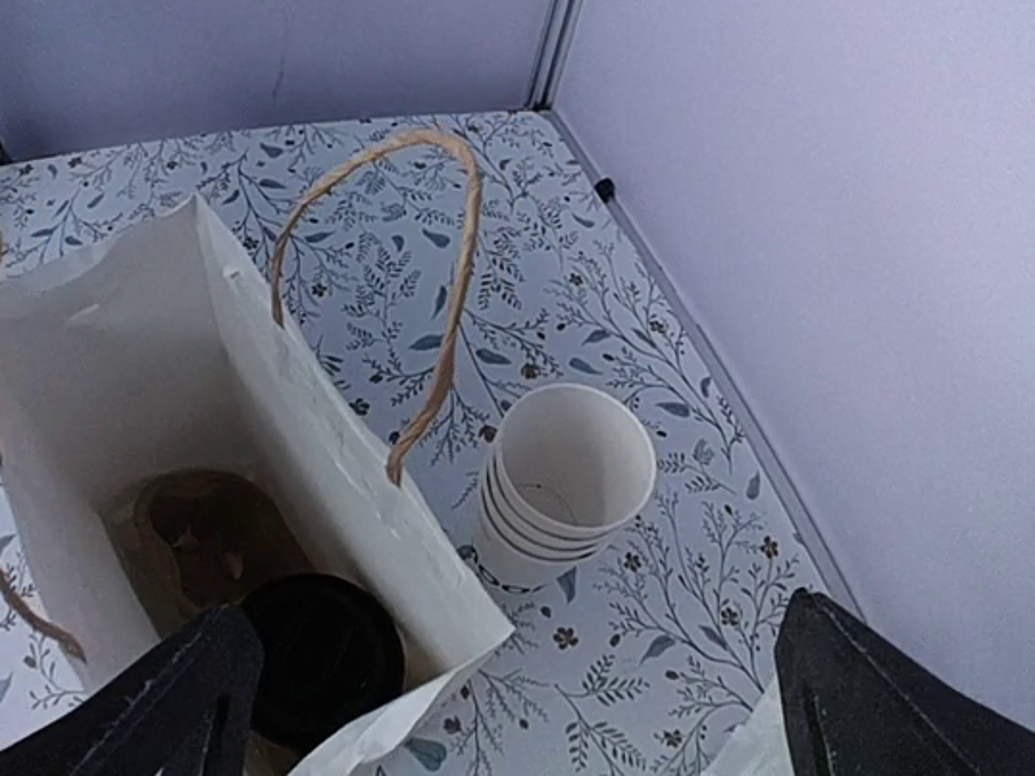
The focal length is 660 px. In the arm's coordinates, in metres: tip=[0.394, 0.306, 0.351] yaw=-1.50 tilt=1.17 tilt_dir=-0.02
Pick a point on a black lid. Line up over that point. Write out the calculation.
Black lid: at (333, 649)
Spot straight below the gripper: (401, 749)
Gap right in the picture ≈ -0.039 m
Gap up in the picture ≈ 0.039 m
Picture right, in the arm's axes = (cos(yaw), sin(yaw)) = (cos(-1.50), sin(-1.50)) = (0.071, -0.997)
Picture up, in the arm's axes = (-sin(yaw), cos(yaw)) = (0.997, 0.071)
Move = gap right × picture right + gap up × picture up = -0.039 × (0.071, -0.997) + 0.039 × (0.997, 0.071) = (0.036, 0.042) m
Target = tip + move = (0.394, 0.306) + (0.036, 0.042) = (0.430, 0.348) m
Length of the move = √(0.036² + 0.042²) = 0.055 m
Lined up before the move (within 0.02 m)? 0.055 ≥ 0.02, so no
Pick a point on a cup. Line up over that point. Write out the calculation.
Cup: at (568, 476)
Spot straight below the gripper: (401, 749)
Gap right in the picture ≈ 0.089 m
Gap up in the picture ≈ 0.159 m
Picture right, in the arm's axes = (cos(yaw), sin(yaw)) = (cos(-1.50), sin(-1.50)) = (0.071, -0.997)
Picture up, in the arm's axes = (-sin(yaw), cos(yaw)) = (0.997, 0.071)
Move = gap right × picture right + gap up × picture up = 0.089 × (0.071, -0.997) + 0.159 × (0.997, 0.071) = (0.165, -0.077) m
Target = tip + move = (0.394, 0.306) + (0.165, -0.077) = (0.559, 0.229) m
Length of the move = √(0.165² + (-0.077)²) = 0.182 m
Lined up before the move (within 0.02 m)? 0.182 ≥ 0.02, so no
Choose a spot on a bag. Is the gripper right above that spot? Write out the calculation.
Bag: at (149, 357)
Spot straight below the gripper: (401, 749)
Gap right in the picture ≈ -0.144 m
Gap up in the picture ≈ 0.154 m
Picture right, in the arm's axes = (cos(yaw), sin(yaw)) = (cos(-1.50), sin(-1.50)) = (0.071, -0.997)
Picture up, in the arm's axes = (-sin(yaw), cos(yaw)) = (0.997, 0.071)
Move = gap right × picture right + gap up × picture up = -0.144 × (0.071, -0.997) + 0.154 × (0.997, 0.071) = (0.143, 0.155) m
Target = tip + move = (0.394, 0.306) + (0.143, 0.155) = (0.537, 0.461) m
Length of the move = √(0.143² + 0.155²) = 0.211 m
Lined up (within 0.02 m)? 0.211 ≥ 0.02, so no
